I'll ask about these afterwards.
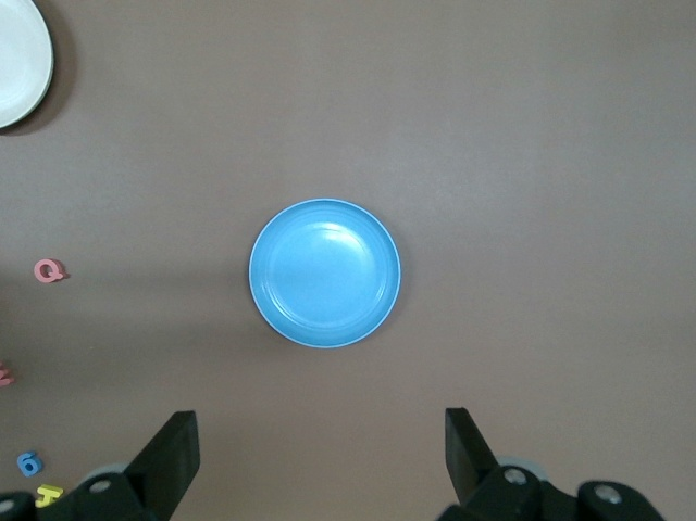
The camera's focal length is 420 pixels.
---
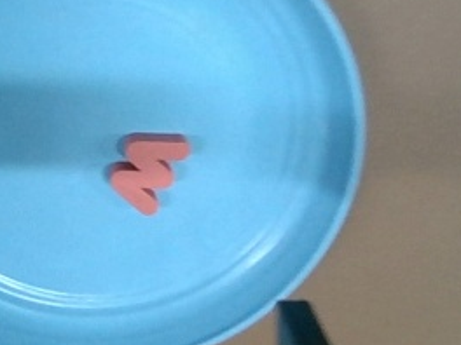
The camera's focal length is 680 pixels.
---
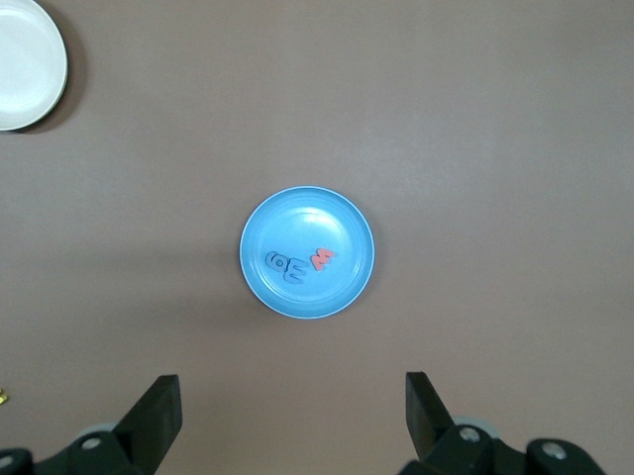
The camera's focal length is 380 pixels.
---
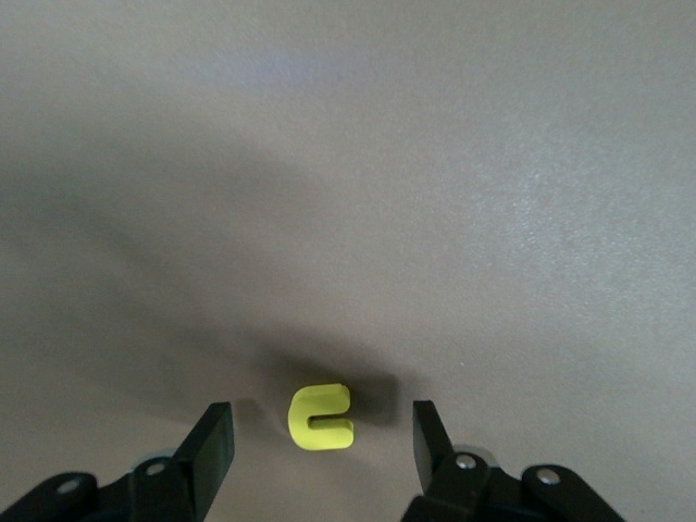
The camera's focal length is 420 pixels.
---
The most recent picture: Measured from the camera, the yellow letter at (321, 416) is 16 centimetres away.
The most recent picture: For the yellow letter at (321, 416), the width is 2 centimetres.
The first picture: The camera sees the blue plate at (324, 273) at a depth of 56 centimetres.
